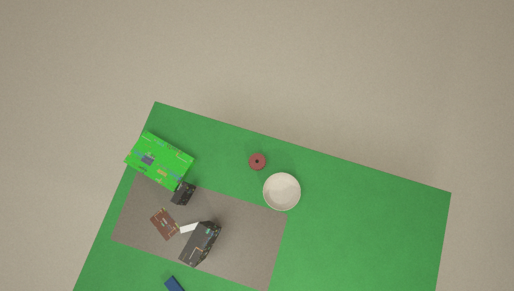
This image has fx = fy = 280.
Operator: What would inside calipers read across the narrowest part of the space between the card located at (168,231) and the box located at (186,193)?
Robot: 4.7 cm.
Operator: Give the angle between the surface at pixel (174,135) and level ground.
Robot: 0 degrees.
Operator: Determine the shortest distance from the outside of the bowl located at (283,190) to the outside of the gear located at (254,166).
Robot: 3.6 cm.
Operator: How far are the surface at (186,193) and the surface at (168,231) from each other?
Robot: 14.5 cm.
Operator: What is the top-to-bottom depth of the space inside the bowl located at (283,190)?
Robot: 3.2 cm.
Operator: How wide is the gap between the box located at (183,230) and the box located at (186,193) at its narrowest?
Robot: 5.7 cm.
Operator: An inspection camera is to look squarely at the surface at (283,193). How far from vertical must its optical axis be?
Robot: 0 degrees.
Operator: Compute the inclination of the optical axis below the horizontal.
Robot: 77 degrees.
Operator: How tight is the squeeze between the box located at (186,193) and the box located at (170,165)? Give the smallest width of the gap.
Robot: 2.2 cm.
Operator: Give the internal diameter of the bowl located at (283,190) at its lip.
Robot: 10.9 cm.
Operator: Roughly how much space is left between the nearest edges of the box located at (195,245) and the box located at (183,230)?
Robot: 0.7 cm.
